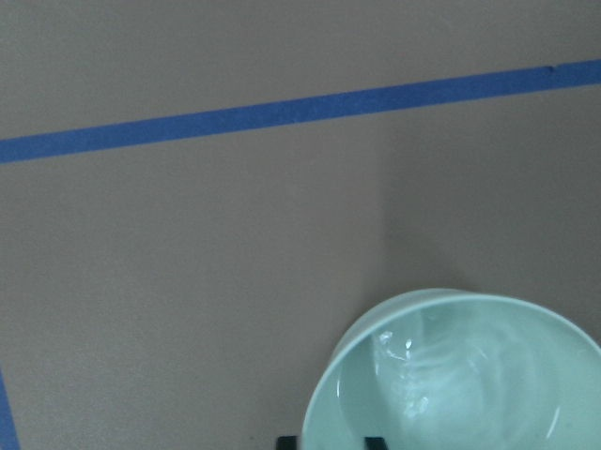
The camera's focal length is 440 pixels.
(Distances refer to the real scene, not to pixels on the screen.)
how far away is the spot at pixel (572, 232) from the spot at pixel (425, 184)
about 7.1 cm

How far back from the lens is the spot at pixel (197, 295)?
about 20.2 cm

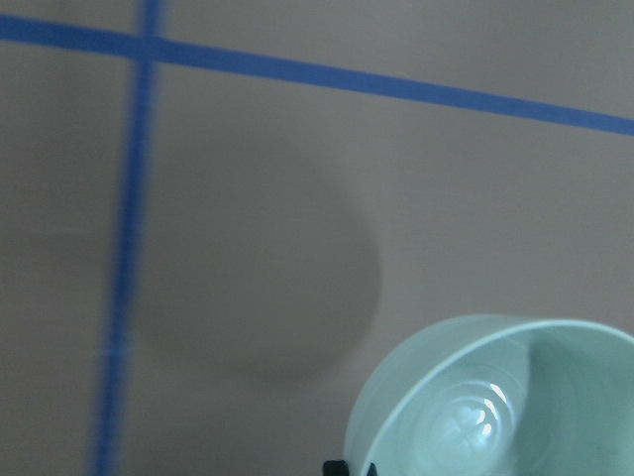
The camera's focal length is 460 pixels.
how far away is the spot at pixel (127, 321) from the spot at pixel (61, 19)
about 13.2 cm

How far back from the lens is the spot at pixel (42, 42)?
about 18.7 cm

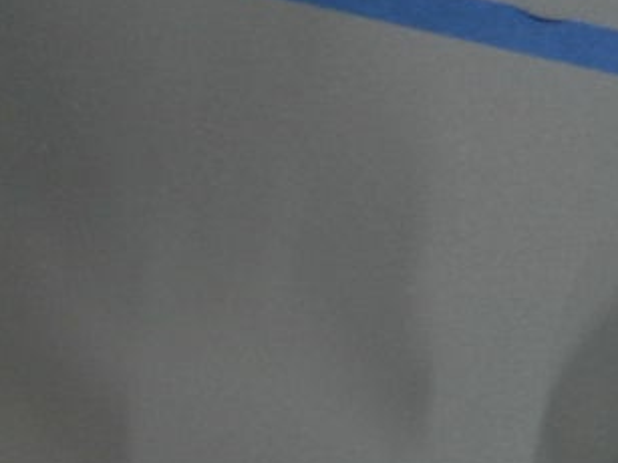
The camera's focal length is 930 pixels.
how far away is the spot at pixel (67, 57) from the spot at pixel (127, 280)
about 4.8 cm

How far back from the lens is the spot at pixel (127, 280)?
about 20.9 cm

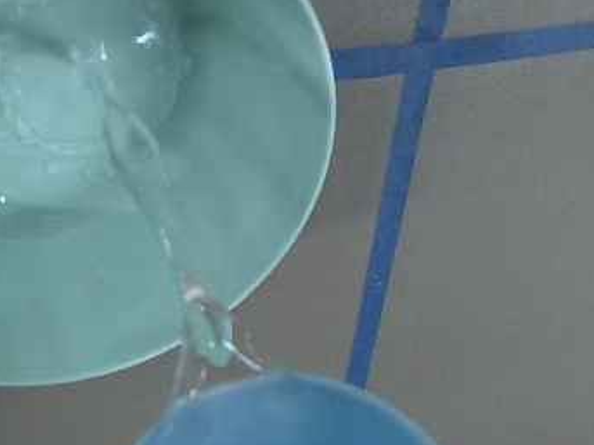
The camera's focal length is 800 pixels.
how far away is the spot at pixel (530, 113) from the spot at pixel (419, 288)
about 7.3 cm

How far back from the lens is the spot at pixel (385, 163)?
about 25.7 cm

